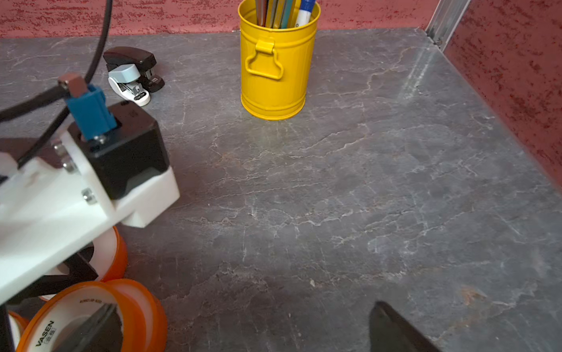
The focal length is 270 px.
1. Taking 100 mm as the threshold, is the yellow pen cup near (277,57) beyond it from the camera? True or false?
true
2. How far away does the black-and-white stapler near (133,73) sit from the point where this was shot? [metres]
0.324 m
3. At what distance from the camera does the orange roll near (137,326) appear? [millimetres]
171 mm
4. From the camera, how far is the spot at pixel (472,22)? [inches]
20.5 in
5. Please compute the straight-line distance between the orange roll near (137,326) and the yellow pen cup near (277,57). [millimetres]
261 mm
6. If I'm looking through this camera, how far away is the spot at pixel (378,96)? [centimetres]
40.7 cm
